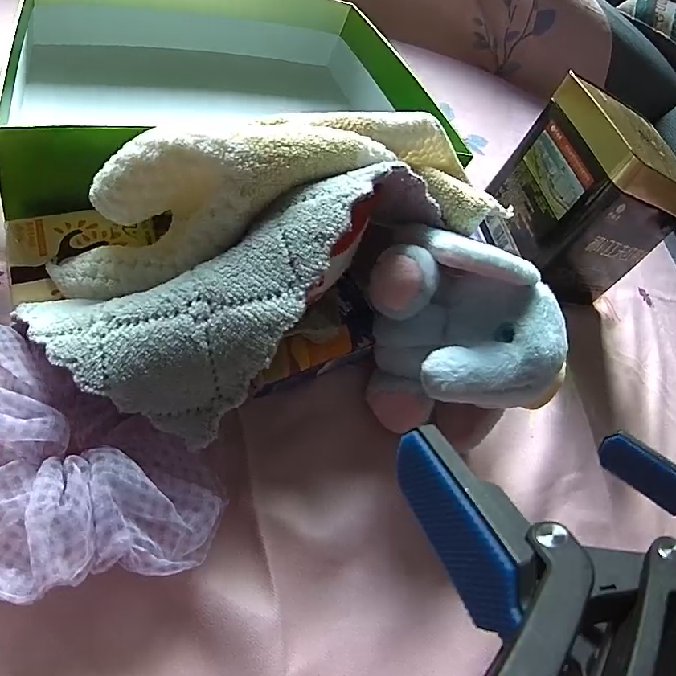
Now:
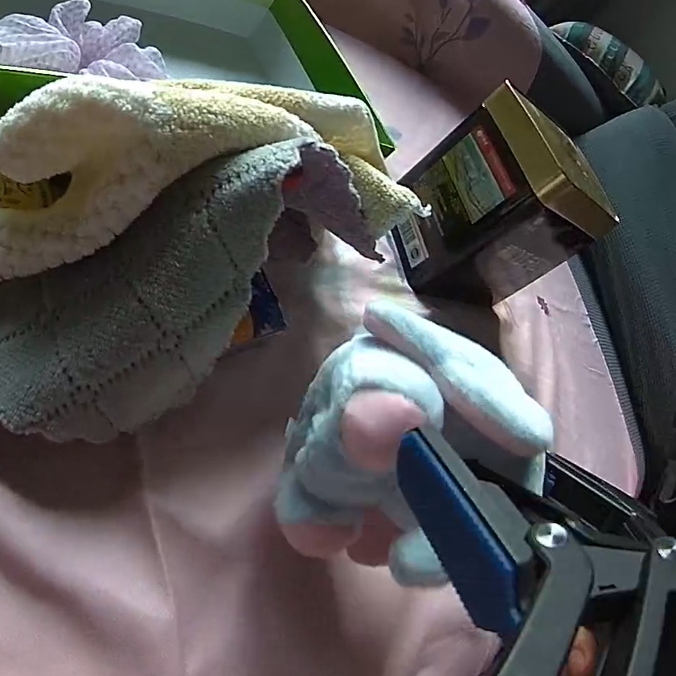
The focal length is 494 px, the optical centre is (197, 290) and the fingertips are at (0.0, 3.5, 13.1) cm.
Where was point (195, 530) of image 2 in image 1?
[303, 535]
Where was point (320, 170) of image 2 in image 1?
[397, 185]
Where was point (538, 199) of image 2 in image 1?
[615, 186]
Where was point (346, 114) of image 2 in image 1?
[416, 129]
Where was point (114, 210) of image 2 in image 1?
[207, 240]
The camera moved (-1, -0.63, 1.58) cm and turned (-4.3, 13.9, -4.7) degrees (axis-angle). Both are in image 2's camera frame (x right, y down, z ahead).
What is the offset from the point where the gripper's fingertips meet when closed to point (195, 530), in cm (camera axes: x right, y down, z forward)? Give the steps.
Same point in image 1: (303, 535)
Lens distortion: too large to triangulate
Depth by eye: about 18.4 cm
Right of the camera: about -0.1 cm
Down from the camera: about 9.8 cm
From the fingertips = (right, down, depth) - fingertips = (-0.1, 9.8, 18.4) - (0.0, 3.5, 13.1) = (-0.1, 6.3, 5.3) cm
Between the fingers? no
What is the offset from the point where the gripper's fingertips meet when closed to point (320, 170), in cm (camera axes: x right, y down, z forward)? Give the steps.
Same point in image 1: (397, 185)
Lens distortion: too large to triangulate
Depth by eye: about 19.7 cm
Right of the camera: about 5.1 cm
Down from the camera: about -5.0 cm
From the fingertips = (right, down, depth) - fingertips = (5.1, -5.0, 19.7) - (0.0, 3.5, 13.1) = (5.1, -8.5, 6.6) cm
Between the fingers? no
